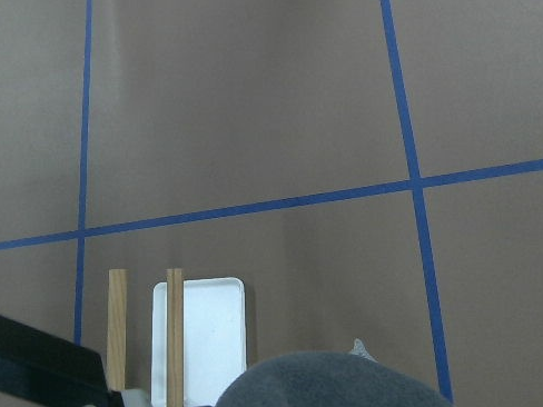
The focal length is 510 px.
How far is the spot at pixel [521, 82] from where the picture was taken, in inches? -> 19.7 in
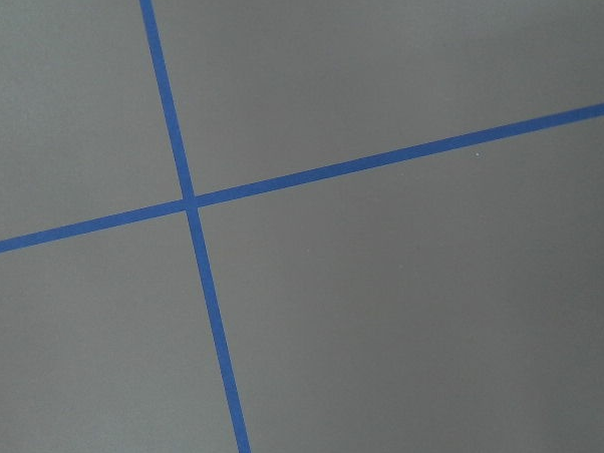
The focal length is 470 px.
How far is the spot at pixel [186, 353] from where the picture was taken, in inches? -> 15.7 in
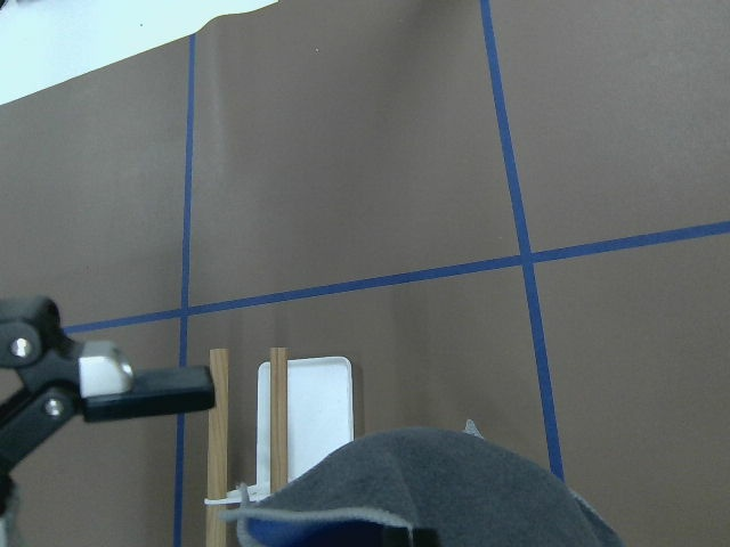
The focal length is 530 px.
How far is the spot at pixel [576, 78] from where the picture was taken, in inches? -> 20.8 in
